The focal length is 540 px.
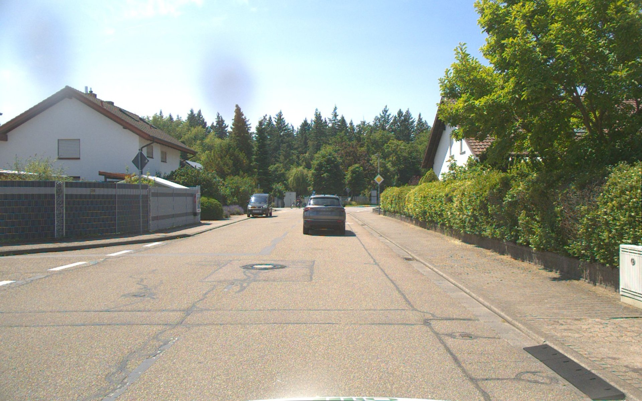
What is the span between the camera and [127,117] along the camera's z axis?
39.0 m

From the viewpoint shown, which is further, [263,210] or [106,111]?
[263,210]

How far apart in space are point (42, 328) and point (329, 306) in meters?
3.54

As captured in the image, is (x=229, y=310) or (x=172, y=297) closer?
(x=229, y=310)

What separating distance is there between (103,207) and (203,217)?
16.1 m

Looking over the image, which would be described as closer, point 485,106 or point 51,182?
point 485,106

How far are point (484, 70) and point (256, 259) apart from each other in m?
6.65

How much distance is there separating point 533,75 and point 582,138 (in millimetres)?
2699

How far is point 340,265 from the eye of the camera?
12071 millimetres

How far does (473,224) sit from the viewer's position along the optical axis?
16056 mm

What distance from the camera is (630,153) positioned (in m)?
10.9

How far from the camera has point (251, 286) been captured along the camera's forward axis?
9.11 metres

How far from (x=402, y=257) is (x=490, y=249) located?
279 cm

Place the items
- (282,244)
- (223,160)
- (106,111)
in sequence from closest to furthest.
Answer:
1. (282,244)
2. (106,111)
3. (223,160)

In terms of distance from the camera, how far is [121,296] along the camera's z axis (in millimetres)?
8124

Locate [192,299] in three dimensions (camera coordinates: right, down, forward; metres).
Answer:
(-1.95, 1.42, 7.91)

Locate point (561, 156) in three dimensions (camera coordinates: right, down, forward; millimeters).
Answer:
(5647, -937, 12982)

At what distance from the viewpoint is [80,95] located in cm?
3549

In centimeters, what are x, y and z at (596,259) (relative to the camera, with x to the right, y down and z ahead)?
(465, 102, 931)

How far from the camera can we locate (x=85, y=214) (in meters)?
19.1

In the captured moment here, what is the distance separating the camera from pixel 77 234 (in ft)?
61.8

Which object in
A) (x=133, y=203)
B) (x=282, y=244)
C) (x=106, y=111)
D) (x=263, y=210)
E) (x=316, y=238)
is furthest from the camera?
(x=263, y=210)

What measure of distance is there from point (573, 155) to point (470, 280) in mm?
3523
